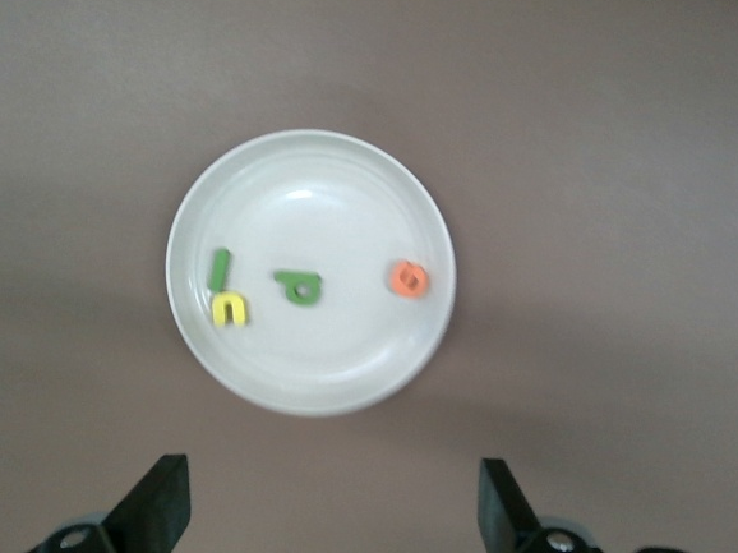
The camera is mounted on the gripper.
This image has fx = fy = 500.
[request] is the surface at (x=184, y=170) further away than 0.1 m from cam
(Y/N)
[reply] Y.
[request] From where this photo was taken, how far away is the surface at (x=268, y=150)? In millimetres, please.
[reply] 333 mm.
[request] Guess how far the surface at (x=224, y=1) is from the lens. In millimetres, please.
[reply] 334 mm.
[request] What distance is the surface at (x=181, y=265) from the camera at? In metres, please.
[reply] 0.345 m.
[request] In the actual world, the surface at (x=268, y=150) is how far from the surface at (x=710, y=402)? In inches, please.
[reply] 15.1 in.
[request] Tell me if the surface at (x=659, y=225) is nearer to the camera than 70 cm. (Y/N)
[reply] Y.
